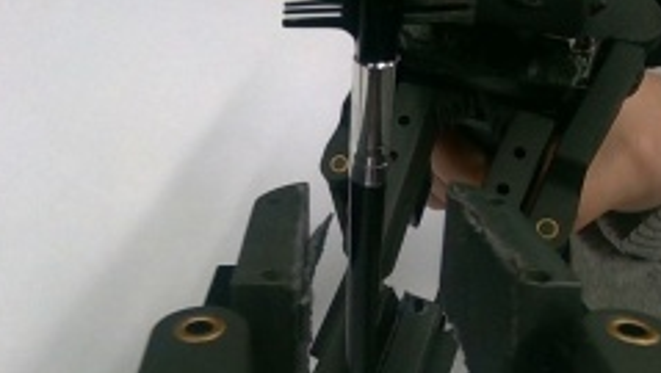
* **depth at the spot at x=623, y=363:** 6.2 cm
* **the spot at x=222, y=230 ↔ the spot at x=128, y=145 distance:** 8.6 cm
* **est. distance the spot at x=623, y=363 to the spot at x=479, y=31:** 11.9 cm
